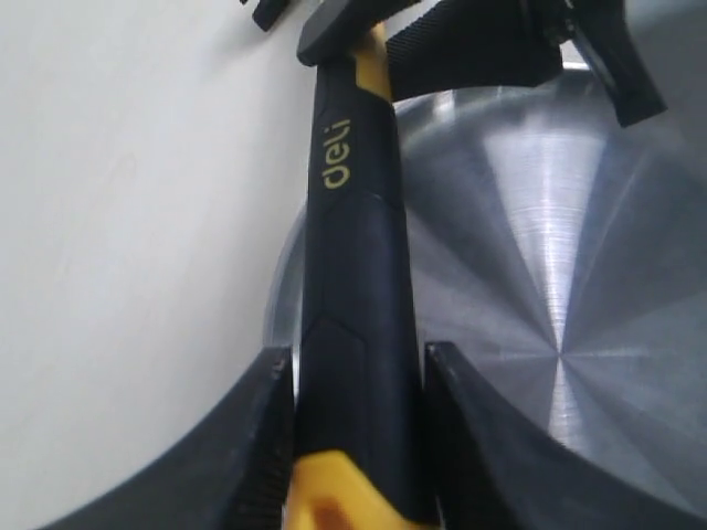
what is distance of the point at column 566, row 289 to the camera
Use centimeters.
24.3 centimeters
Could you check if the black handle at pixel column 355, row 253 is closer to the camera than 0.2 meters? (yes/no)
yes
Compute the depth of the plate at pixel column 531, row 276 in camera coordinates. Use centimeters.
24.4 centimeters
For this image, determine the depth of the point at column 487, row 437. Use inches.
2.9 inches
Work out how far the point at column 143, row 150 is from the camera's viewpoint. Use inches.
10.0 inches
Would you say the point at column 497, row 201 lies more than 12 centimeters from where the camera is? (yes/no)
yes
